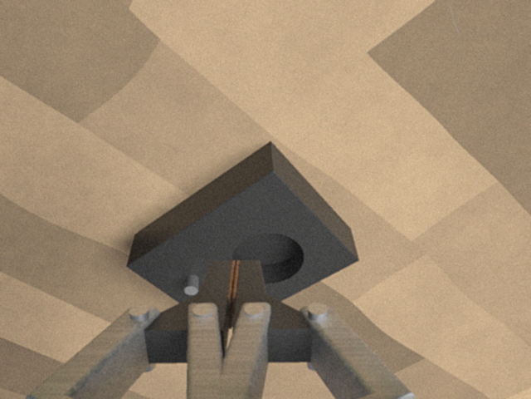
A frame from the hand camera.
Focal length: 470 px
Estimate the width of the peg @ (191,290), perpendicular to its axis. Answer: 0.006 m
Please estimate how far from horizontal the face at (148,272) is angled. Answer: 0 deg
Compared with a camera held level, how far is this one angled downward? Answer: 51 deg
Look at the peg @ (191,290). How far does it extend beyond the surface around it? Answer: 0.007 m
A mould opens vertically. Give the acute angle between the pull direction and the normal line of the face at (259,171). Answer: 90 deg
